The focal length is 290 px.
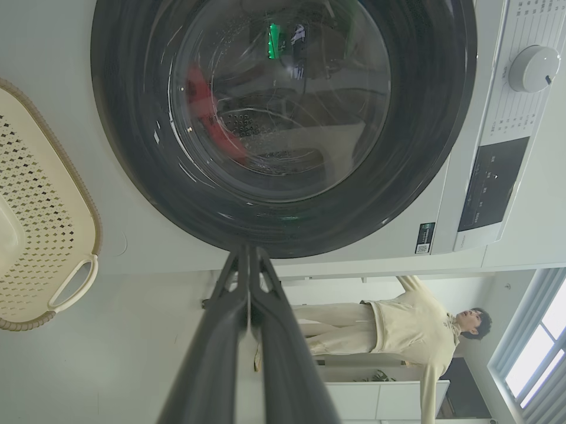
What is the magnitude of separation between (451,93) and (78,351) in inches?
29.76

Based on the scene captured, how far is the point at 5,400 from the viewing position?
0.383 m

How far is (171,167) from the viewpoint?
40.4 cm

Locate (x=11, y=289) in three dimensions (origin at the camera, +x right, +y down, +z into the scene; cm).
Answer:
(-34.7, 10.1, 33.0)

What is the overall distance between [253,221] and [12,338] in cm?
42.9

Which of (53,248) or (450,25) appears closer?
(450,25)

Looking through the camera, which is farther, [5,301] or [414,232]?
[414,232]

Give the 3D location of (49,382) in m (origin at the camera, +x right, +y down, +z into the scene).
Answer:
(-0.418, 0.310, 0.472)

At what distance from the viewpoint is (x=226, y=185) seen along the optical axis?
0.446 meters

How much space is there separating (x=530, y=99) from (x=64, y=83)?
57.6 cm

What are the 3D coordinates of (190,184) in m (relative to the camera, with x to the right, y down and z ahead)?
(-0.137, -0.041, 0.420)

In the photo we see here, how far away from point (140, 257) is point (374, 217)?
1.406 feet

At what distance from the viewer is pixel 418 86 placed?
30.5 cm

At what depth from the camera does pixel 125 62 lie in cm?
32.3

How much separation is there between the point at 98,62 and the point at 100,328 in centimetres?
59.0

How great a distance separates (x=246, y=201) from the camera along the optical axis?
0.451 meters

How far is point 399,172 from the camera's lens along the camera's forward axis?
36.3cm

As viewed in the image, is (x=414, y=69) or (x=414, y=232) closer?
(x=414, y=69)

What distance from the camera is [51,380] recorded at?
474 mm

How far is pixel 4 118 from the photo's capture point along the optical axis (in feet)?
1.054

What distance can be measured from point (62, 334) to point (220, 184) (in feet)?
1.444
